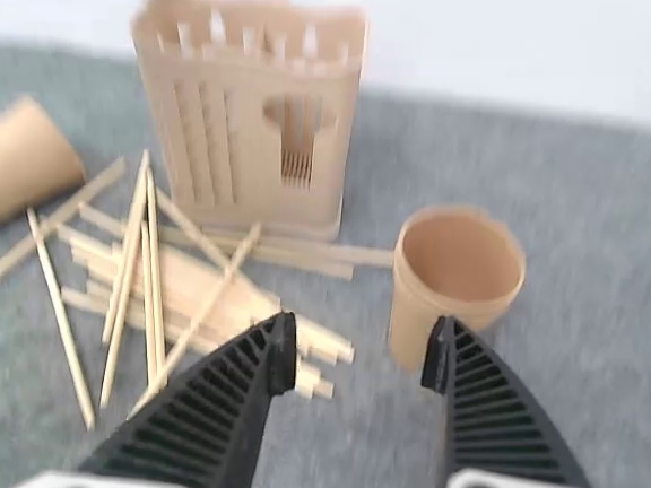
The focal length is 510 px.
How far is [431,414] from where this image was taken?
33.8 centimetres

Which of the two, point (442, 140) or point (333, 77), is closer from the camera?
point (333, 77)

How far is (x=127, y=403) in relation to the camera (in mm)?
328

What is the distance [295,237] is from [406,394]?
15.6cm

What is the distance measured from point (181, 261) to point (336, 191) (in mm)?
131

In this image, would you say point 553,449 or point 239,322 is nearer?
point 553,449

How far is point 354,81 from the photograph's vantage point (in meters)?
0.32

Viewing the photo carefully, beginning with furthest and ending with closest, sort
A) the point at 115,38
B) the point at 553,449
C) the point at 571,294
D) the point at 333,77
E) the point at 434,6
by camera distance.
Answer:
1. the point at 115,38
2. the point at 434,6
3. the point at 571,294
4. the point at 333,77
5. the point at 553,449

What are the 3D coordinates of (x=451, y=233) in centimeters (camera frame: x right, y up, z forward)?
(8.1, 0.7, 32.7)

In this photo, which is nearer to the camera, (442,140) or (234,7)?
(234,7)

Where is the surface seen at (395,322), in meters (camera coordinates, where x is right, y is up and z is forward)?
(0.046, -0.052, 0.336)

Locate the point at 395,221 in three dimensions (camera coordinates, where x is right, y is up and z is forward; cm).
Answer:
(6.1, 1.9, 44.7)

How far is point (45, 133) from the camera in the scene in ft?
1.28

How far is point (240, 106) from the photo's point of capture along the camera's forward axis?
0.33 metres

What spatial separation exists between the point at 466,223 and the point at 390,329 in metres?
0.09

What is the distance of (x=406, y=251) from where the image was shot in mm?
319

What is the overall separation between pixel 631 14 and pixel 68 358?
1.878 feet

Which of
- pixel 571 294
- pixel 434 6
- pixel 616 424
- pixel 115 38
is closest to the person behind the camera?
pixel 616 424

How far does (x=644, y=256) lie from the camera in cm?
44.4

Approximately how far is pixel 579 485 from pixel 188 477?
59 millimetres

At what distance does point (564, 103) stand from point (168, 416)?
1.933 feet

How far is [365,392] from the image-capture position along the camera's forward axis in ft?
1.13

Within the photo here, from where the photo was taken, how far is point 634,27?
49.6 cm
